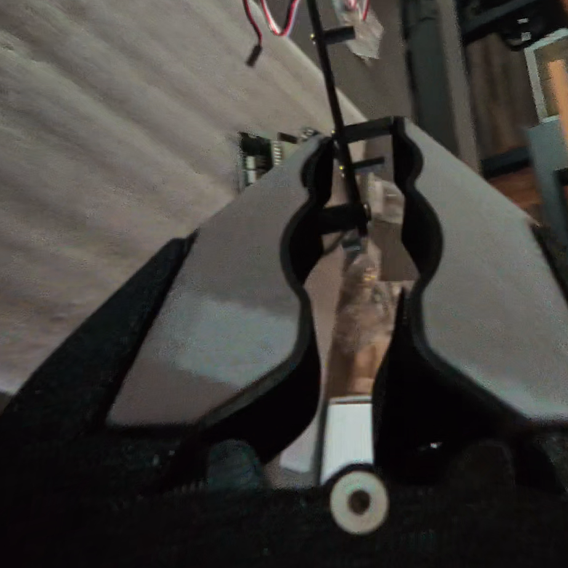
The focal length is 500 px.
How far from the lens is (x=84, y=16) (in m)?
0.248

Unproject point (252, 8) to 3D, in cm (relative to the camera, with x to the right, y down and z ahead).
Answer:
(-2.1, -19.9, 33.4)

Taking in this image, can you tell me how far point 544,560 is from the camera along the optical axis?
5.0cm

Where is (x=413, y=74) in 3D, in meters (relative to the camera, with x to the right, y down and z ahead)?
(0.152, -0.242, 0.523)

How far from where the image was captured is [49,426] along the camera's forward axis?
7.3 cm

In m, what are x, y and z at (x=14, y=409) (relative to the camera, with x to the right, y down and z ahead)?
(-0.033, 0.015, 0.076)

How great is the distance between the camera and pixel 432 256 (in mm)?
88

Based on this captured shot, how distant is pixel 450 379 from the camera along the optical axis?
0.069 metres

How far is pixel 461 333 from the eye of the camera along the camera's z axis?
7.4cm

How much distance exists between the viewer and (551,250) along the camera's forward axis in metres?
0.084

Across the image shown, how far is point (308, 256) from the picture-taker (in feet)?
0.360

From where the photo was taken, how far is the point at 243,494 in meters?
0.059
